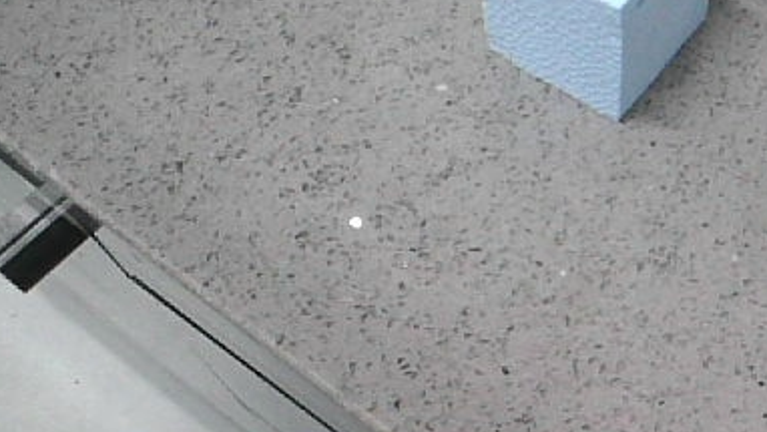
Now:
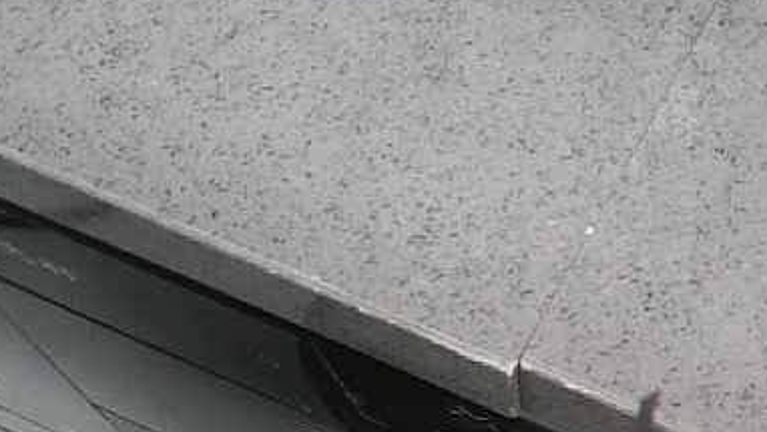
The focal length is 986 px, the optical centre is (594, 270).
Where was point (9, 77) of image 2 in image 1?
[205, 190]
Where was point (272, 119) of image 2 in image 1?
[475, 290]
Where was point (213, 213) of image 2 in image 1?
[396, 403]
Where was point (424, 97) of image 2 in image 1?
[646, 289]
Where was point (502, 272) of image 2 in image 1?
out of view
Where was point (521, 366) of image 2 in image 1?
out of view
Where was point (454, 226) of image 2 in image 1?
out of view
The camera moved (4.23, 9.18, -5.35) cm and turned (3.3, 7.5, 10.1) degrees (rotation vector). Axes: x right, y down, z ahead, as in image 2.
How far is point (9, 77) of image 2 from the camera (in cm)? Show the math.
In image 1: (205, 190)
Lens distortion: small
Corrected for the turn = (205, 190) rotated by (-3.3, -7.5, -10.1) degrees = (44, 329)
Parallax in y = 329 - 77 = 252 px
Pixels from centre = 329 - 270 = 59 px
Depth = (focal length * move down - pixels from centre * move ahead) / parallax = (986 * 9.18 - 59 * (-5.35)) / 252 = (9051.48 - (-315.65)) / 252 = 9367.13 / 252 = 37.2 cm
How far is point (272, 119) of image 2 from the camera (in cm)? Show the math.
In image 1: (475, 290)
Lens distortion: small
Corrected for the turn = (475, 290) rotated by (-3.3, -7.5, -10.1) degrees = (352, 381)
Parallax in y = 381 - 119 = 262 px
Pixels from centre = 381 - 270 = 111 px
Depth = (focal length * move down - pixels from centre * move ahead) / parallax = (986 * 9.18 - 111 * (-5.35)) / 262 = (9051.48 - (-593.85)) / 262 = 9645.33 / 262 = 36.8 cm
